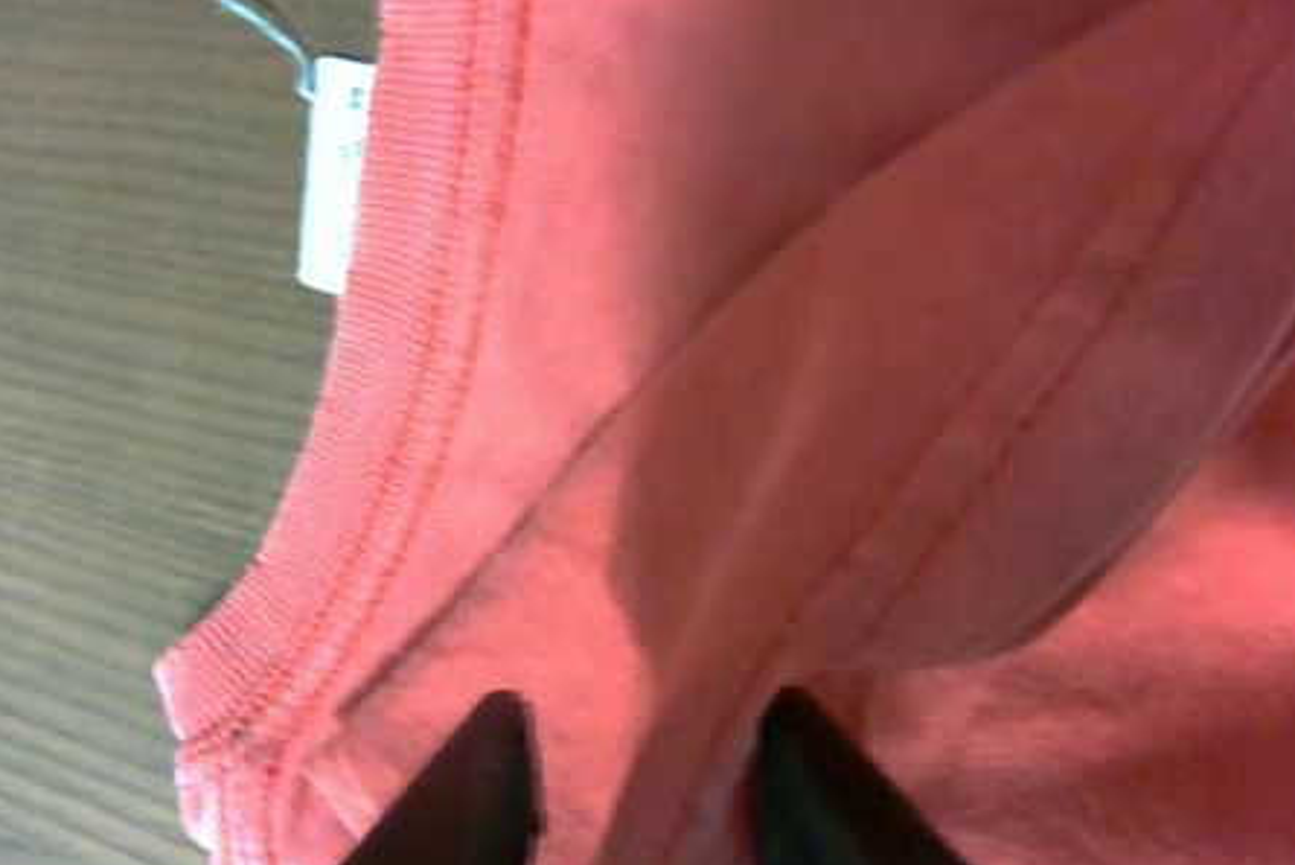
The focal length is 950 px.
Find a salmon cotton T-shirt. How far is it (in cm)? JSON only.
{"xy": [953, 348], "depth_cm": 11.0}
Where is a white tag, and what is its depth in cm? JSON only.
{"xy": [344, 77], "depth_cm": 12.8}
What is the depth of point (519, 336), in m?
0.129
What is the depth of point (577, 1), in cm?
11.6
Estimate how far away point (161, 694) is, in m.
0.164
